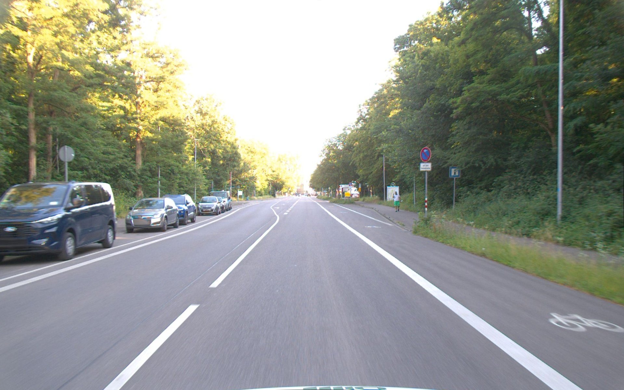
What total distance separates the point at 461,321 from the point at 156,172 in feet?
156

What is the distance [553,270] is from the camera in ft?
34.3

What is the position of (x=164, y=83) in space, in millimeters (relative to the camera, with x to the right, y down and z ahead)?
(-13070, -8814, 44931)

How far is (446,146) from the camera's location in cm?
3377

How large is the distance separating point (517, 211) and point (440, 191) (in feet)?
48.7

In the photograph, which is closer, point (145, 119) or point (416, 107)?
point (416, 107)

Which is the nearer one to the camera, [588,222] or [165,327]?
[165,327]

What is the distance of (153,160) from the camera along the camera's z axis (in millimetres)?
45649

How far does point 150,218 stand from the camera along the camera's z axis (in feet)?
75.1

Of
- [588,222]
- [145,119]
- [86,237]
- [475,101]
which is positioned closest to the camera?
[86,237]

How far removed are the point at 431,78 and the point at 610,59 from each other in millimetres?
17572

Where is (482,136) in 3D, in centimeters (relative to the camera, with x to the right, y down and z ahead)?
(879, -277, 2789)

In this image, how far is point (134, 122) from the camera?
46619mm

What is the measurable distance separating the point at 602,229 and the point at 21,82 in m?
31.5

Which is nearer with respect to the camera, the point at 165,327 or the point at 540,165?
the point at 165,327

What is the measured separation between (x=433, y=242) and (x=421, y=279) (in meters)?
8.26

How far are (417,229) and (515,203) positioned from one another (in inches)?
204

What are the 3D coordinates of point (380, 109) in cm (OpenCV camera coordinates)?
(840, -1046, 7005)

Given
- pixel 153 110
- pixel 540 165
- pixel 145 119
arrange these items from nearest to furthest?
pixel 540 165 < pixel 153 110 < pixel 145 119

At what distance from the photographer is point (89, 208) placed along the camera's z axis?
14.7 meters

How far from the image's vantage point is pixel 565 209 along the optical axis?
1966 centimetres

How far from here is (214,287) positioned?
8.79m

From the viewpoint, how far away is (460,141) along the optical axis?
29.3 meters
